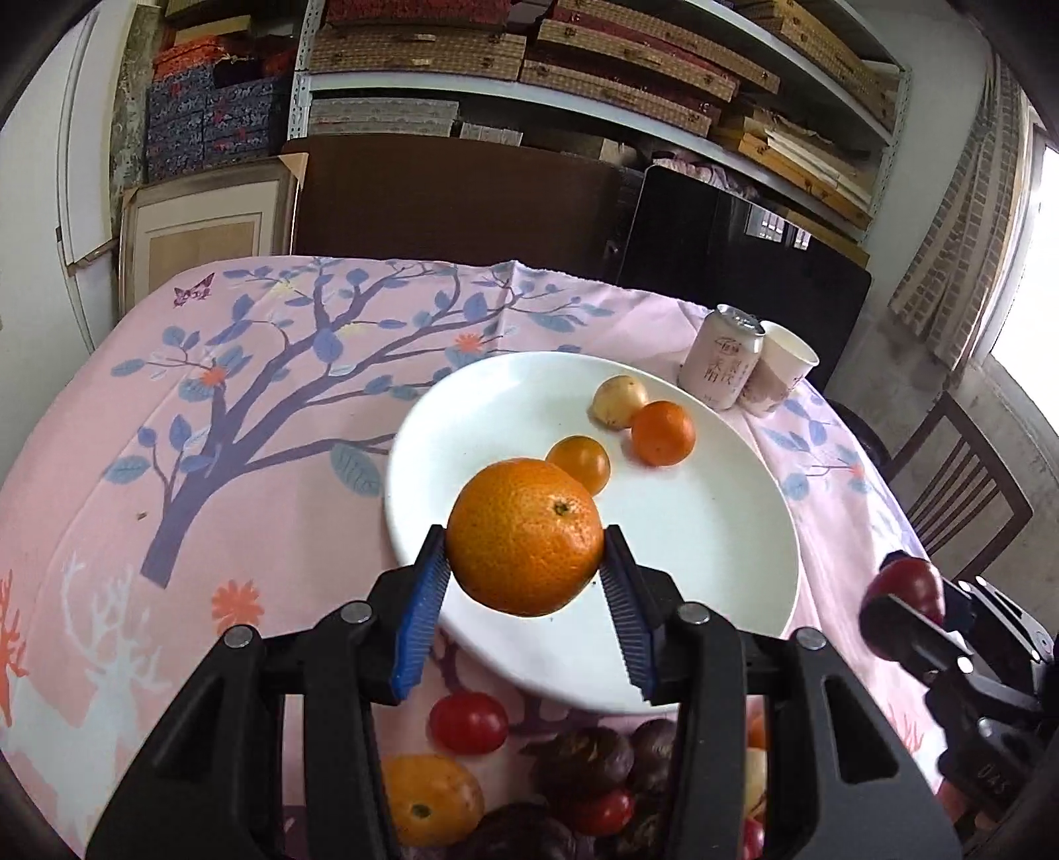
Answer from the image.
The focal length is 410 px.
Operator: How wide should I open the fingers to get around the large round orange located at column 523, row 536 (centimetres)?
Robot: 4.2 centimetres.
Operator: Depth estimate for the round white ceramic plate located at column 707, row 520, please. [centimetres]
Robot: 25.5 centimetres.
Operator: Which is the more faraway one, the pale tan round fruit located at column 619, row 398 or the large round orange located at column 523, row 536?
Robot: The pale tan round fruit.
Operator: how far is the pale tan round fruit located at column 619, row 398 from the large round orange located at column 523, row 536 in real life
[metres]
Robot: 0.204 metres.
